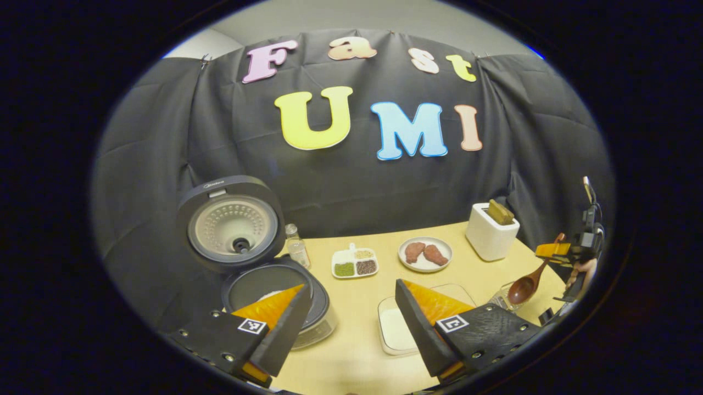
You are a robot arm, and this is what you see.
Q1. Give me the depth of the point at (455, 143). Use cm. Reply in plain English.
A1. 72.9 centimetres or so.

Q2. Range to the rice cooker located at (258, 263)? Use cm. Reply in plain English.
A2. Estimated at 39.2 centimetres.

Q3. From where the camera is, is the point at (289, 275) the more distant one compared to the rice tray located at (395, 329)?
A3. yes

